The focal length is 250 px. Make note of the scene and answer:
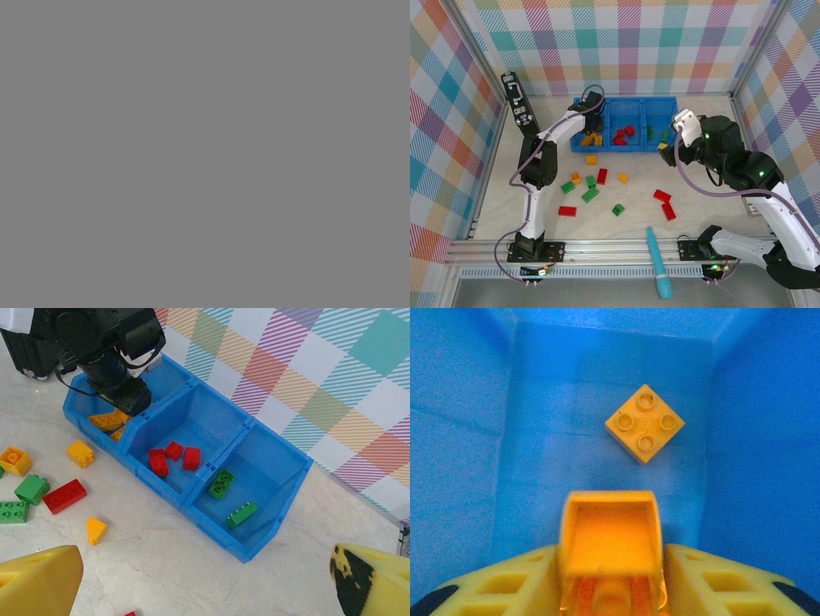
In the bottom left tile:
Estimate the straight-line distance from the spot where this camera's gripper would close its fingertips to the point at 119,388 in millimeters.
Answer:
369

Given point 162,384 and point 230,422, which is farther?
point 162,384

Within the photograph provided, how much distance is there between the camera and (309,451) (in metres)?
0.693

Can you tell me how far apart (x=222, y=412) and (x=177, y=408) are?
3.99 inches

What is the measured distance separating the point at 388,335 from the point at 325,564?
457 millimetres

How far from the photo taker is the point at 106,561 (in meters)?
0.420

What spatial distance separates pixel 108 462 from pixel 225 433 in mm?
270

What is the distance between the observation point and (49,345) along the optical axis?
1.805 feet

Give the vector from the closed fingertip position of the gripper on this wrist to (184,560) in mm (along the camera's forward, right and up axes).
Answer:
(361, -34, -141)

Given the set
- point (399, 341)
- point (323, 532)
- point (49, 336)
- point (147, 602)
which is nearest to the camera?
point (49, 336)

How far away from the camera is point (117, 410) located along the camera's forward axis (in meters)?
0.552

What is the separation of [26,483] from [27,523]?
67mm

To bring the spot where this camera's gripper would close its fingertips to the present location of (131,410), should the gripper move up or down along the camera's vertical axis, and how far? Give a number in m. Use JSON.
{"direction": "up", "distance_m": 0.125}

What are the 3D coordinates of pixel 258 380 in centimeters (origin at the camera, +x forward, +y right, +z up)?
(65.1, 14.6, 21.2)

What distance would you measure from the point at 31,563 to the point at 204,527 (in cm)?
38.8

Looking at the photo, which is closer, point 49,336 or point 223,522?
point 49,336

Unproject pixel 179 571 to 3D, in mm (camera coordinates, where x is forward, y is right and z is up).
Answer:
(442, -39, -191)

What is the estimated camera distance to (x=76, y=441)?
19.18 inches

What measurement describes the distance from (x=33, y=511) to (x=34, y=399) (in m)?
0.266

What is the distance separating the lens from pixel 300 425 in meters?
0.662

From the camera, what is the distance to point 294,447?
0.517m

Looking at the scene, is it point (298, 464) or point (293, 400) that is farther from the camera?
point (293, 400)

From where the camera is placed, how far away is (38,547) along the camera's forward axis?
40.4 centimetres

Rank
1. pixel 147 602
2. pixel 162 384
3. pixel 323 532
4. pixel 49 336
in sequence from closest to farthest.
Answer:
pixel 49 336 → pixel 147 602 → pixel 323 532 → pixel 162 384

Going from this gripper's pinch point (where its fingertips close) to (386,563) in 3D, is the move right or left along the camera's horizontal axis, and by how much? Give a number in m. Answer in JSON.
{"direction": "right", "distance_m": 0.053}

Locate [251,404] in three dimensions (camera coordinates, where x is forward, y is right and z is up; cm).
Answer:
(70.9, 13.9, 16.2)

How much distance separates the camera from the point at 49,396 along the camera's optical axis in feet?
1.856
